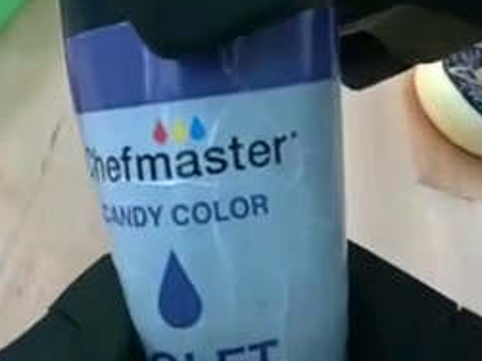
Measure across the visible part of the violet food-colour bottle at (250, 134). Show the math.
Real span ~ 2.9 cm
Opposite edges: (85, 146), (340, 128)
Span in the image = sqrt((340 - 85)**2 + (146 - 128)**2) = 256 px
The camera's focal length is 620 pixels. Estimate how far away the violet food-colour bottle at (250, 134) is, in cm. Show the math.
Distance from the camera = focal length * real span / span in the image = 620 * 2.9 / 256 = 7.0 cm
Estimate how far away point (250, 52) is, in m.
0.062
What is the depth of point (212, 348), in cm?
6.9
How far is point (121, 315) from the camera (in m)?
0.073
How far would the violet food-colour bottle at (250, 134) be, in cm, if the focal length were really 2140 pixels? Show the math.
Distance from the camera = focal length * real span / span in the image = 2140 * 2.9 / 256 = 24.2 cm
